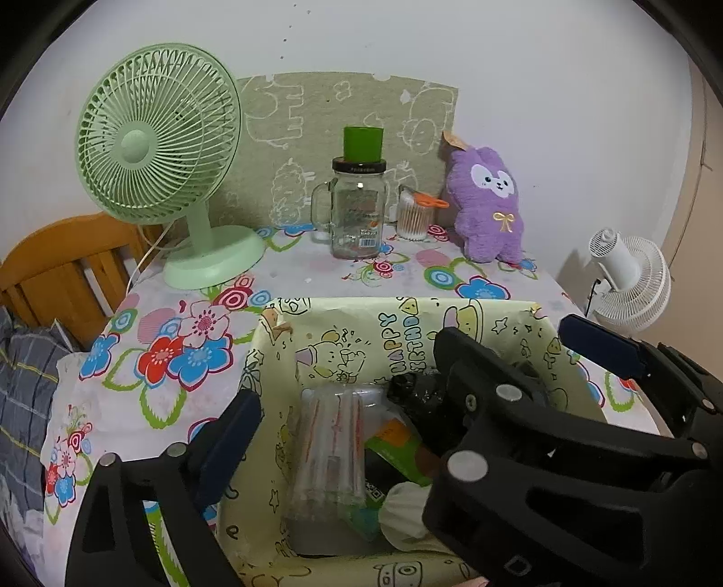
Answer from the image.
The real-world distance between the white cloth @ 402,506 and pixel 379,380 is approximately 4.3 in.
The distance from the camera to pixel 517,195 exceeds that to pixel 149,178 by 8.5 in.
The estimated depth of the white cloth @ 402,506 from the camera is 4.3 in.
From the look of it, pixel 363,228 is 14.4 in from the camera.
The depth of pixel 500,333 is 7.5 in.
Seen from the camera, pixel 321,502 lies at a depth of 4.5 in.
